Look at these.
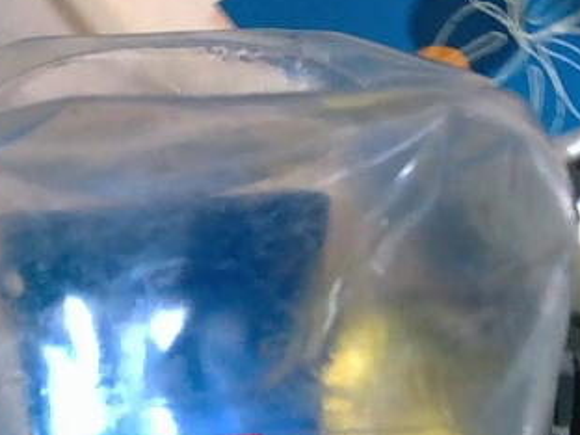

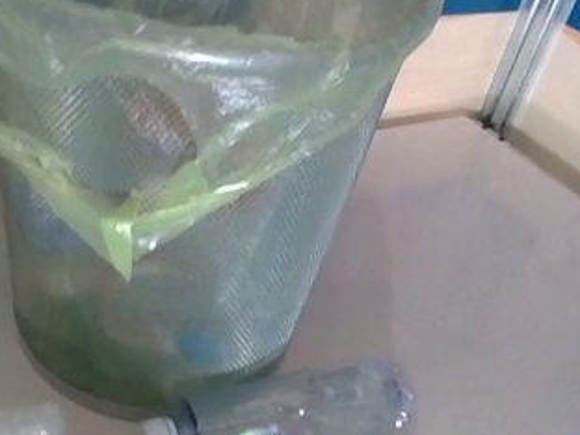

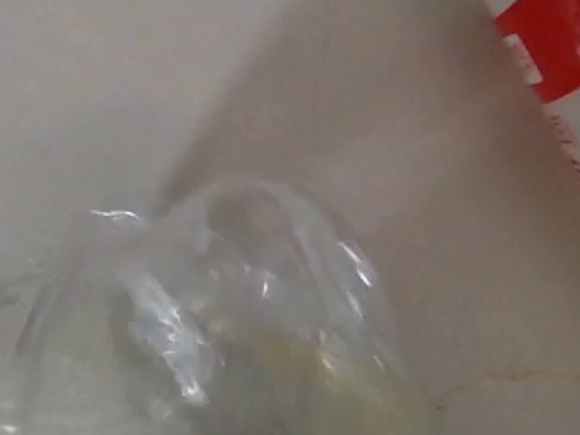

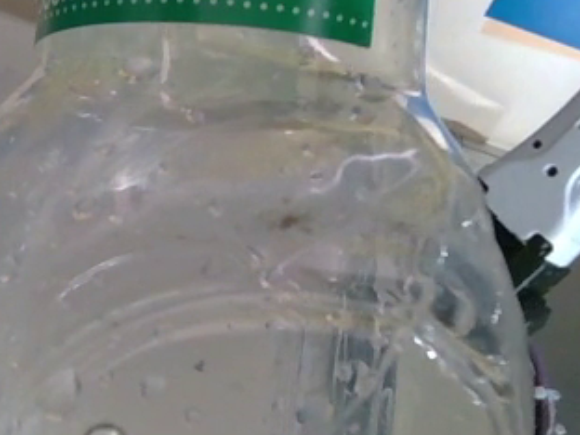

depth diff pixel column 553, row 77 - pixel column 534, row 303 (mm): 292
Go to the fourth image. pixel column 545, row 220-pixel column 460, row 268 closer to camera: pixel column 460, row 268
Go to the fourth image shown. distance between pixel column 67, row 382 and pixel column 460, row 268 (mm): 34
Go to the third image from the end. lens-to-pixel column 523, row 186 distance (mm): 853
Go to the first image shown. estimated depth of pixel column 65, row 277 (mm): 59
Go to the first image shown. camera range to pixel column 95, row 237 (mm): 61
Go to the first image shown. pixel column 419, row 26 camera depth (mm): 766
